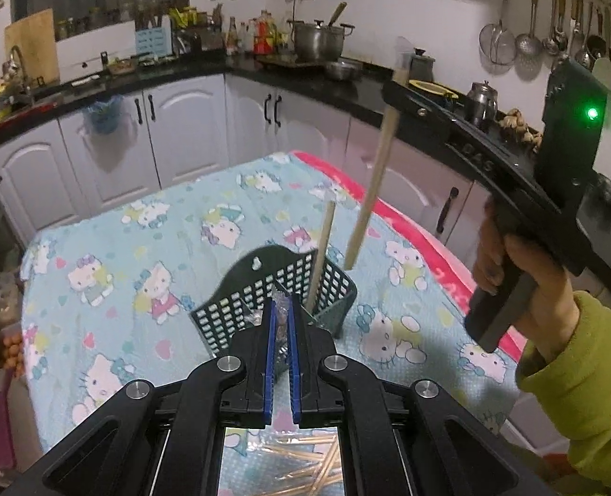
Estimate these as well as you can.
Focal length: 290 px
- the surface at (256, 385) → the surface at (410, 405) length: 0.042 metres
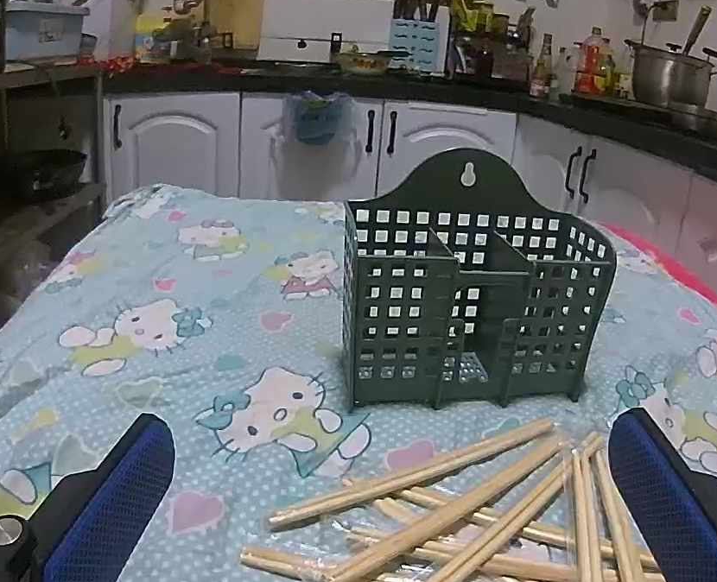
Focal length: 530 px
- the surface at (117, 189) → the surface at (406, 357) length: 1.432 metres
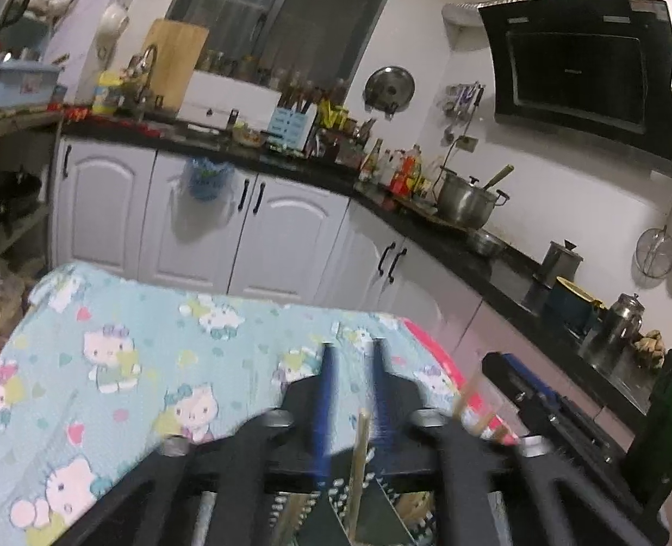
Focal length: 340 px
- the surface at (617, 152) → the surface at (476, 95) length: 0.903 metres
